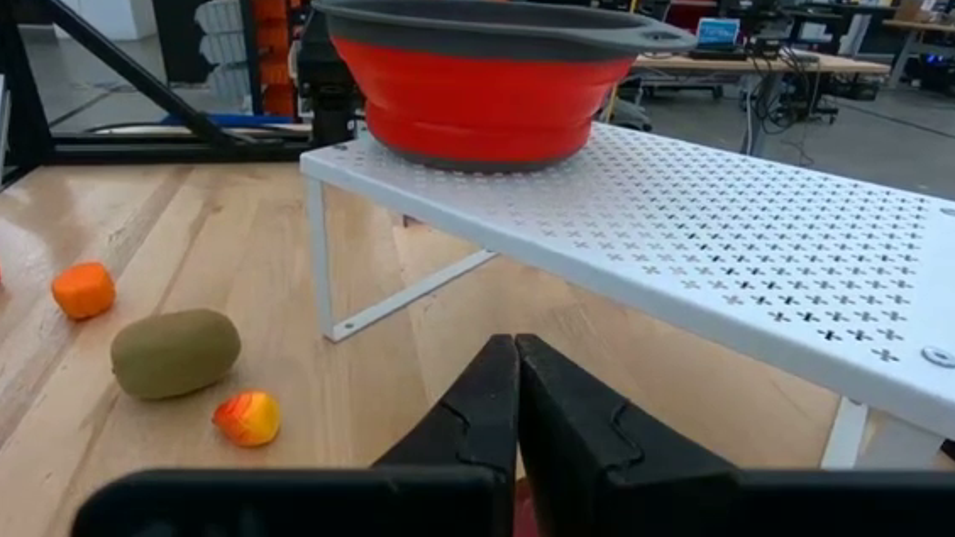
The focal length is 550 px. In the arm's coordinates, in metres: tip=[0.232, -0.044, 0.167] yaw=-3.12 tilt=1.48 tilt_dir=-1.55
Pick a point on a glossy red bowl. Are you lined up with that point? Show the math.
Glossy red bowl: pixel (486, 75)
Where the gripper would land if lowered vertically: below the picture
Gap right in the picture ≈ 0.001 m
Gap up in the picture ≈ 0.169 m
Picture right, in the arm's axes = (cos(yaw), sin(yaw)) = (cos(-3.12), sin(-3.12)) = (-1.000, -0.022)
Picture up, in the arm's axes = (-sin(yaw), cos(yaw)) = (0.022, -1.000)
Move = gap right × picture right + gap up × picture up = 0.001 × (-1.000, -0.022) + 0.169 × (0.022, -1.000) = (0.003, -0.169) m
New position = tip + move = (0.232, -0.044) + (0.003, -0.169) = (0.235, -0.213) m
Length of the move = √(0.003² + (-0.169)²) = 0.169 m
Lined up (within 0.02 m)? 0.169 ≥ 0.02, so no
